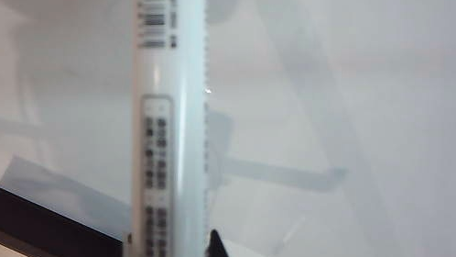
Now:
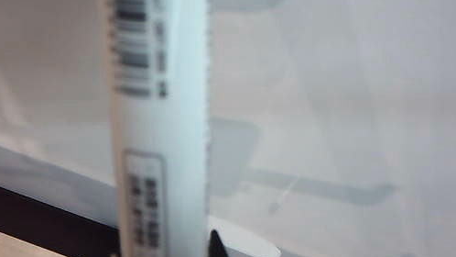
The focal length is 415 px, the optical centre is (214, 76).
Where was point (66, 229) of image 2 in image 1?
[102, 250]
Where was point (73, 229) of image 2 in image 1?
[109, 250]
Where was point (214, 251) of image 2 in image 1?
on the gripper
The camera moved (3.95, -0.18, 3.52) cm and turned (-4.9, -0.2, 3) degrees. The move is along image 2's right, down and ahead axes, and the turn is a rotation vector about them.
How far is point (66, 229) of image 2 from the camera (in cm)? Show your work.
Match in image 1: (102, 250)
Lens distortion: small
Without the rotation = (102, 250) rotated by (4.9, 0.2, -3) degrees = (115, 215)
Disparity in x = 115 − 66 = 49 px
Pixels from centre = 115 − 214 = -99 px
Depth = (focal length × move right − pixels from centre × move ahead) ÷ disparity = (415 × 3.95 − (-99) × 3.52) ÷ 49 = (1639.25 − (-348.48)) ÷ 49 = 1987.73 ÷ 49 = 40.6 cm
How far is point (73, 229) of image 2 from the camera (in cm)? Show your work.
Match in image 1: (109, 250)
Lens distortion: small
Without the rotation = (109, 250) rotated by (4.9, 0.2, -3) degrees = (122, 214)
Disparity in x = 122 − 73 = 49 px
Pixels from centre = 122 − 214 = -92 px
Depth = (focal length × move right − pixels from centre × move ahead) ÷ disparity = (415 × 3.95 − (-92) × 3.52) ÷ 49 = (1639.25 − (-323.84)) ÷ 49 = 1963.09 ÷ 49 = 40.1 cm
